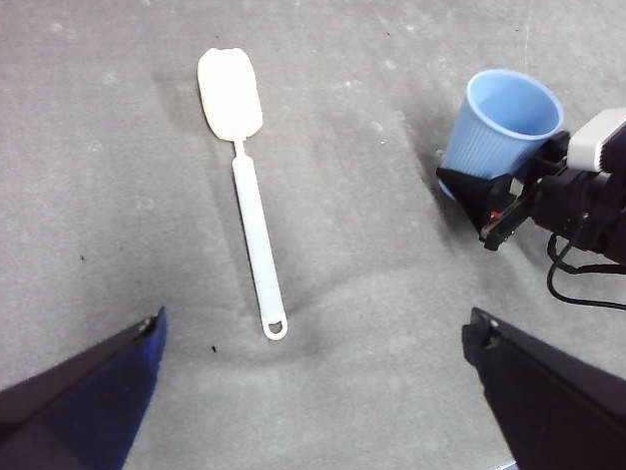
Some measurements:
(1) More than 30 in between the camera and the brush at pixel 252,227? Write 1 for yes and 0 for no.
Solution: 0
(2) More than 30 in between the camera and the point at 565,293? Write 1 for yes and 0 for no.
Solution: 0
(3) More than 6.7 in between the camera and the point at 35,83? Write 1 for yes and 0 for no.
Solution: 1
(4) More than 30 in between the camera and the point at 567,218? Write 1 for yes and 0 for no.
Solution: 0
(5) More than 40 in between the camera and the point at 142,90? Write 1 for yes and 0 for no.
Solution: 0
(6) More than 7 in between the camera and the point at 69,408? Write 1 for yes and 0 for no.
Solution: 0
